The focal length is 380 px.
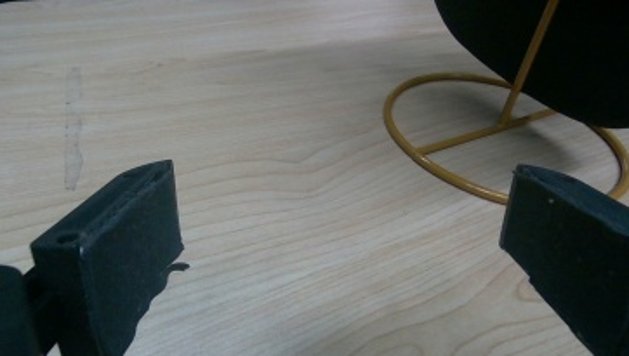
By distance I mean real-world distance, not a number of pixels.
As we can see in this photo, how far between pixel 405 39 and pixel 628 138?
8.30 inches

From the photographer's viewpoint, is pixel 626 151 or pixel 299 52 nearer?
pixel 626 151

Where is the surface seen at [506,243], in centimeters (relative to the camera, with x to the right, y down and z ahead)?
(4.8, 1.7, 9.6)

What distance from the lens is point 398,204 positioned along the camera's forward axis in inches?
7.99

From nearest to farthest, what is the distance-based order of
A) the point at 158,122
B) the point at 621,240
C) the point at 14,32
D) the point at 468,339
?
the point at 621,240
the point at 468,339
the point at 158,122
the point at 14,32

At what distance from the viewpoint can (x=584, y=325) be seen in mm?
73

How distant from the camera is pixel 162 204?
8.7 cm

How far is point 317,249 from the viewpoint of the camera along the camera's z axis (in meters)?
0.177

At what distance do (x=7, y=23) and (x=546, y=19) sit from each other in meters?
0.456

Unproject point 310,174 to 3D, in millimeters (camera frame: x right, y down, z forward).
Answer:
(-3, -2, 216)

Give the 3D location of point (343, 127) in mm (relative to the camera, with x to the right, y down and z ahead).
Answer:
(19, -34, 255)

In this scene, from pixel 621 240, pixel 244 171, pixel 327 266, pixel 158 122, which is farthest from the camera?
pixel 158 122

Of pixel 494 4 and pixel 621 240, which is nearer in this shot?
pixel 621 240

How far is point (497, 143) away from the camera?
0.833 ft

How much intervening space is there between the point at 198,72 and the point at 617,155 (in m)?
0.307

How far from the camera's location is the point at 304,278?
16.4 cm

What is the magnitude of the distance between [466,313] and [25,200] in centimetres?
21.4

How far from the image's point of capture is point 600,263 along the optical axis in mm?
69

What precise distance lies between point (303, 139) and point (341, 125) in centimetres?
3.1

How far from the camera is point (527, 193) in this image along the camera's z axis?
0.088 meters

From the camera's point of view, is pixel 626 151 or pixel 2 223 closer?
pixel 2 223

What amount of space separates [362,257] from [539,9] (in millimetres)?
175

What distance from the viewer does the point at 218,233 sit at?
179 mm
